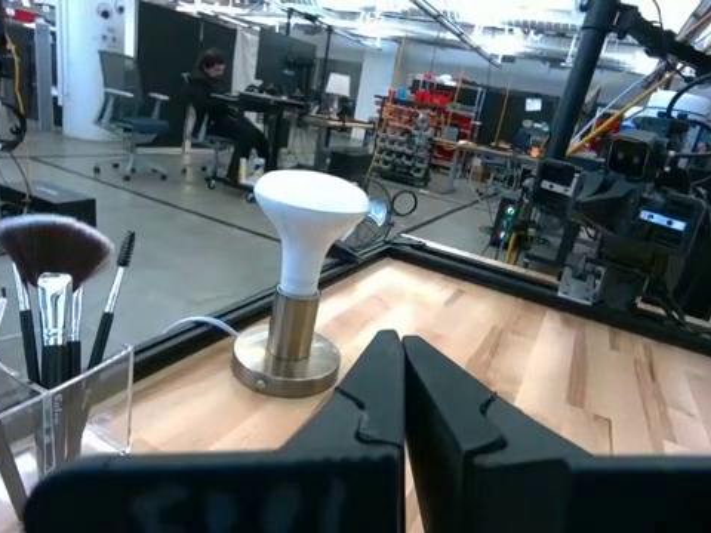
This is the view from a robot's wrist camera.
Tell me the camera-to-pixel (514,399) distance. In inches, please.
14.7
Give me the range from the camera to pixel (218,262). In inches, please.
91.3
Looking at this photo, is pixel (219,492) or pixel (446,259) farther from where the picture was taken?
pixel (446,259)
